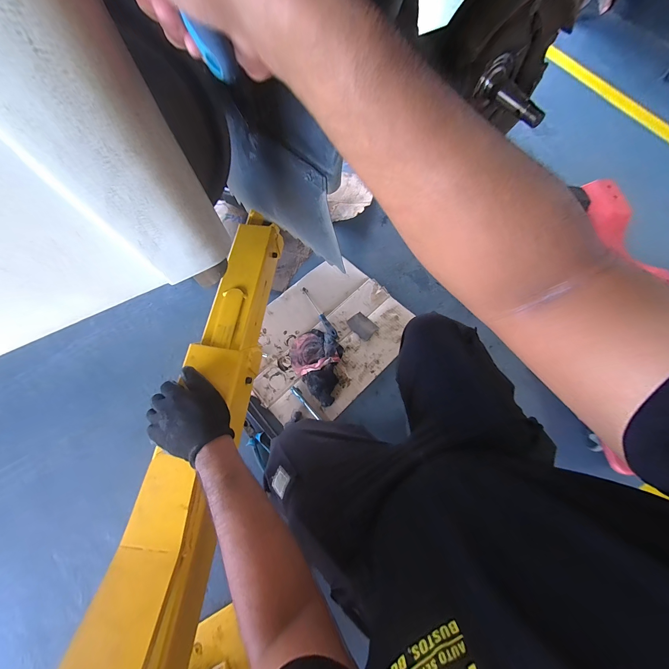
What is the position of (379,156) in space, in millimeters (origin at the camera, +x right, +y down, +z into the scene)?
(26, -103, 164)

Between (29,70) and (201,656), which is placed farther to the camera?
(201,656)

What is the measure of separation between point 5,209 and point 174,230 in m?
0.115

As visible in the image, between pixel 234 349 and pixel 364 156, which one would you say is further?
pixel 234 349

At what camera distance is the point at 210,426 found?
1.324 ft

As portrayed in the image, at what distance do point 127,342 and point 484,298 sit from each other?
1.145 metres

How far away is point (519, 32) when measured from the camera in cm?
48.4

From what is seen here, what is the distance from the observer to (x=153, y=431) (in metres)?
0.420

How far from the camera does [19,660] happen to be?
67.6cm

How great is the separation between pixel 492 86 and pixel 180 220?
2.097ft

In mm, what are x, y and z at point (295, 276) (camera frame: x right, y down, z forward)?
(-150, -222, 1075)

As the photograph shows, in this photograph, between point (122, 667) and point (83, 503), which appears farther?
point (83, 503)

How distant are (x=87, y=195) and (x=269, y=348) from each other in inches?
29.03

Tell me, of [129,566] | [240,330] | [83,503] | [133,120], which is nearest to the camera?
[133,120]

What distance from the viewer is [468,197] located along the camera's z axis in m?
0.163

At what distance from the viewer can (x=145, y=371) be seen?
95.9cm

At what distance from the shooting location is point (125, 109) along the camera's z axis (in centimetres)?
19.5

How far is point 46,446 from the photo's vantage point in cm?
85.8

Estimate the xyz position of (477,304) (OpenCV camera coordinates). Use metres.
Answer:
(0.114, -0.024, 0.227)

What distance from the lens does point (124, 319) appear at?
101.7cm

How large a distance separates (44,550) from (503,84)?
150.9cm

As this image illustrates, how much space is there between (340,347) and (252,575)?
665 millimetres

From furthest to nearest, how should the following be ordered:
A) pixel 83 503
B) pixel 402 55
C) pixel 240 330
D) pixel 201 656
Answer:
pixel 83 503
pixel 201 656
pixel 240 330
pixel 402 55
